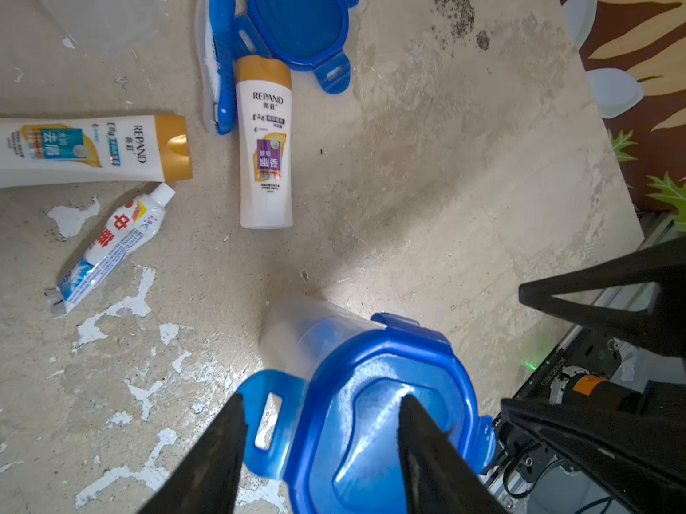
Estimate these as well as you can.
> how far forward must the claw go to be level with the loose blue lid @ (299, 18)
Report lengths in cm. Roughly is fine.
~24 centimetres
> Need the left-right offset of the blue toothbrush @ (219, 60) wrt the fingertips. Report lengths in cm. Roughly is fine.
8 centimetres left
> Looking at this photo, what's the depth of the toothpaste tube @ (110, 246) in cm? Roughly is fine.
~20 centimetres
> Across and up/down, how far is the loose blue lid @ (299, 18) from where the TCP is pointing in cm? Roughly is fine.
2 centimetres left, then 13 centimetres up
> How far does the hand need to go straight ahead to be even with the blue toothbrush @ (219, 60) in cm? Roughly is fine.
~19 centimetres
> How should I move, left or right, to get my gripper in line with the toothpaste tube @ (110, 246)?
left
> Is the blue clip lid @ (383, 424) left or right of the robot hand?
right
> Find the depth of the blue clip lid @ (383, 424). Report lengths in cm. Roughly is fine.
~12 centimetres
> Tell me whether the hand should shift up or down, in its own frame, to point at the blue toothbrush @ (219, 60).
up
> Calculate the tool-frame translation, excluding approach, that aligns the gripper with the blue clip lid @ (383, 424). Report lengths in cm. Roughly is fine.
2 centimetres right, then 3 centimetres down
